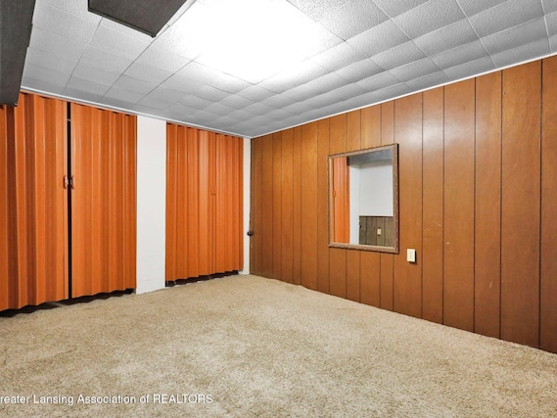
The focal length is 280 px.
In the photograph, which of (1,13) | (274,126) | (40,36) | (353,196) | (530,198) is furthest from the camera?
(274,126)

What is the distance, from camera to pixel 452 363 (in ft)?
6.28

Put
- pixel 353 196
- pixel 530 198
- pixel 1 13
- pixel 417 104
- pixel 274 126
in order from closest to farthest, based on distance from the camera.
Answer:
pixel 1 13, pixel 530 198, pixel 417 104, pixel 353 196, pixel 274 126

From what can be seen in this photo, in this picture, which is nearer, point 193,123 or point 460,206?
point 460,206

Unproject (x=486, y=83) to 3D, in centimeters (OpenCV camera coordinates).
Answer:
(172, -104, 240)

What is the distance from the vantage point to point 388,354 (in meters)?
2.01

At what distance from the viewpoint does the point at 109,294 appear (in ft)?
10.7

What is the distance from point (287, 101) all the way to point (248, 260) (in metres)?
2.60

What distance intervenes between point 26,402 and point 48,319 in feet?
4.49

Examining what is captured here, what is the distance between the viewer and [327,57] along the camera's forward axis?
217cm

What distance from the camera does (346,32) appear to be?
1.86 metres

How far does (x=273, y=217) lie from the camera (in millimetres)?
4238

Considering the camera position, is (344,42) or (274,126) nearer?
(344,42)

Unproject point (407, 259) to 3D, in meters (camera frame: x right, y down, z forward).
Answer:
(1.27, 0.50, 2.83)

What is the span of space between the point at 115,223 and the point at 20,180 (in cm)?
94

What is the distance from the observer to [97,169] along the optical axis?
3138mm

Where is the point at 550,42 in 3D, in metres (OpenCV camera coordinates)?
(1.86, -1.14, 1.98)

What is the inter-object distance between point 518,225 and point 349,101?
6.14ft

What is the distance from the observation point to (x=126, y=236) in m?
3.36

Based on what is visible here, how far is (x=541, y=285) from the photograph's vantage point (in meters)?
2.14

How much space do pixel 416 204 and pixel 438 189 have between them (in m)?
0.23

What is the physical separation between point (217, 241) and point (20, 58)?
291cm

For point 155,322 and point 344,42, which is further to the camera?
point 155,322
